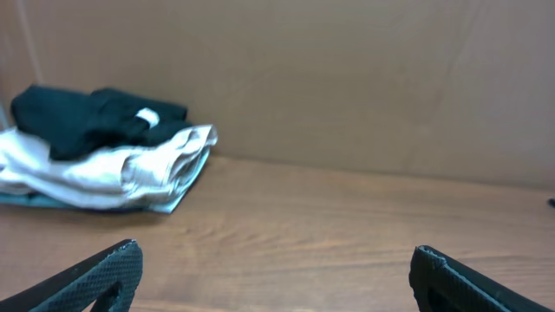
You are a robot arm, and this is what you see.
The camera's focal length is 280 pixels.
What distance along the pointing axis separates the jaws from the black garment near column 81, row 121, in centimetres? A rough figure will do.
Approximately 28 centimetres
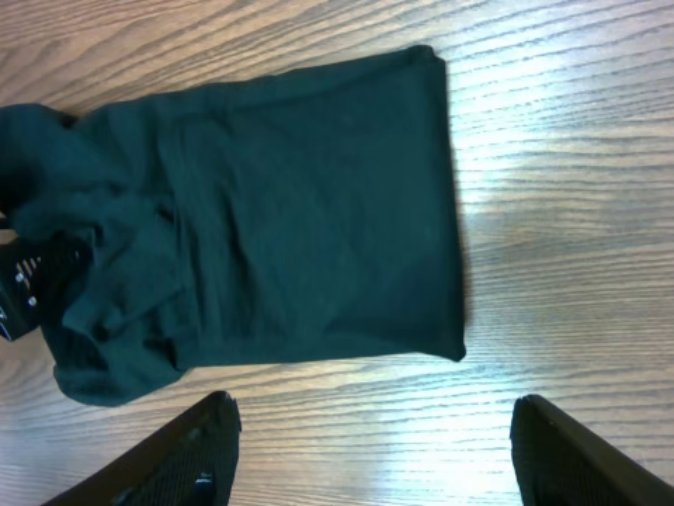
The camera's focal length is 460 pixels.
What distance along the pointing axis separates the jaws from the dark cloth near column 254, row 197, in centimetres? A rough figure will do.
Approximately 26 centimetres
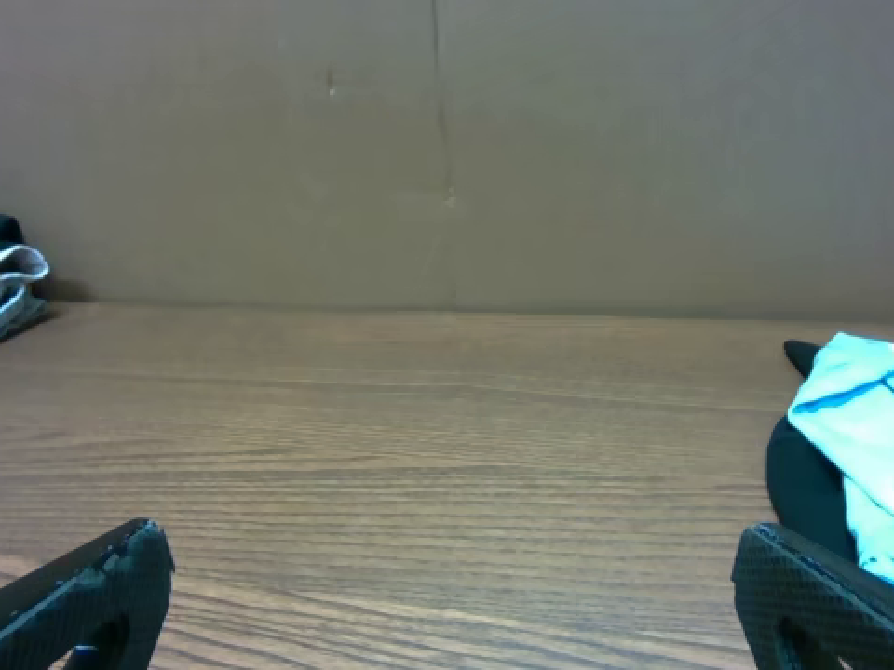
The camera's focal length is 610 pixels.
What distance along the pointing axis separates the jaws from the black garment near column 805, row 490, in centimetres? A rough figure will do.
Approximately 22 centimetres
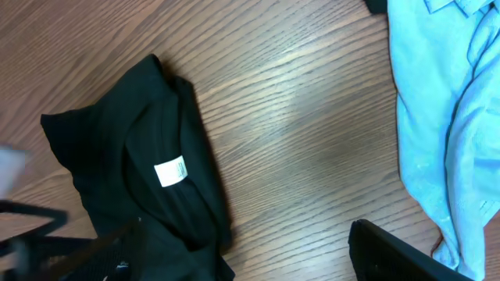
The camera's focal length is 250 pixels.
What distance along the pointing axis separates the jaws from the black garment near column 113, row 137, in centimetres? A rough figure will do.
Approximately 21 centimetres
